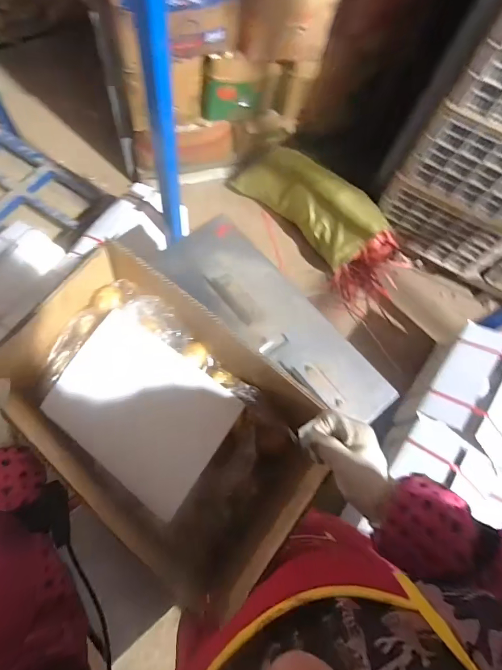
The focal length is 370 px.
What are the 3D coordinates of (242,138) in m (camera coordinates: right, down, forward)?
(-0.046, -0.927, 1.689)

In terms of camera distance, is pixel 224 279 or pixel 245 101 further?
pixel 245 101

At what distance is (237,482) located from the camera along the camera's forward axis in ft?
1.737

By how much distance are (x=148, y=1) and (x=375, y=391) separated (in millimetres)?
857

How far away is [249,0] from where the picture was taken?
3.760 feet

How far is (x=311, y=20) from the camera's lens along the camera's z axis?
1246 millimetres

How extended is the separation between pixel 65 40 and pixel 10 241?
5.836 ft

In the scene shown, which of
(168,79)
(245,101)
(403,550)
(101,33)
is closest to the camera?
(403,550)

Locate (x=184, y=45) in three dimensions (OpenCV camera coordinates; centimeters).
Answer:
(-23.5, -101.7, 121.5)

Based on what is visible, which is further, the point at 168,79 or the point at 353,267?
the point at 353,267

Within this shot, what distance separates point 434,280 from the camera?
72.42 inches

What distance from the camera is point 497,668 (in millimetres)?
216

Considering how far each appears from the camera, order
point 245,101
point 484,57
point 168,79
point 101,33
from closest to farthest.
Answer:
1. point 168,79
2. point 484,57
3. point 101,33
4. point 245,101

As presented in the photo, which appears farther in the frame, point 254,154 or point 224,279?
point 254,154

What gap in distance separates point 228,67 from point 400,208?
2.952 ft

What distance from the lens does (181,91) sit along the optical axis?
1.366m

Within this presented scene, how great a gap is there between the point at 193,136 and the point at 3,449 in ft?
5.395

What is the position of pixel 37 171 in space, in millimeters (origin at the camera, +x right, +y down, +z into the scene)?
(-997, -762, 1585)

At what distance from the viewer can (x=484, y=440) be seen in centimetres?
121.7

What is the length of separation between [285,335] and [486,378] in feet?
2.707

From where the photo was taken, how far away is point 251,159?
1739 mm

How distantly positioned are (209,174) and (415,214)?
0.972 meters

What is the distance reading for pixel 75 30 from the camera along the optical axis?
2.032 m
